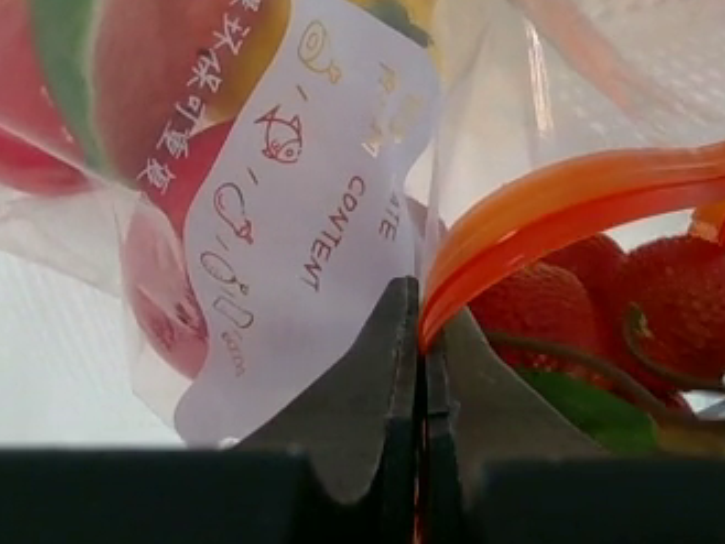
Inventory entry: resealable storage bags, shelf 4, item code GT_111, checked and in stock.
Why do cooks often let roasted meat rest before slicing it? Resting helps the meat hold on to its juices when it is cut.
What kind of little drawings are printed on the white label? Food doodles, including a fish
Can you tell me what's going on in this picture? A dark gripper is holding an orange-red strip on a clear plastic bag that has a white printed label, with red and green fruit-like items in view.
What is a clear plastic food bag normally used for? It is normally used to store food and keep it fresh.
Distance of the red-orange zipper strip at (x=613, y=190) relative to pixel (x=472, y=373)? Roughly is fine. 0.06 meters
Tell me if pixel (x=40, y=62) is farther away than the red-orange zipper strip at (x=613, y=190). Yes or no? yes
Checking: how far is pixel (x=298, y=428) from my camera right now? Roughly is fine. 0.09 meters
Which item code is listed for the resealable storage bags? The item code listed is GT_111.
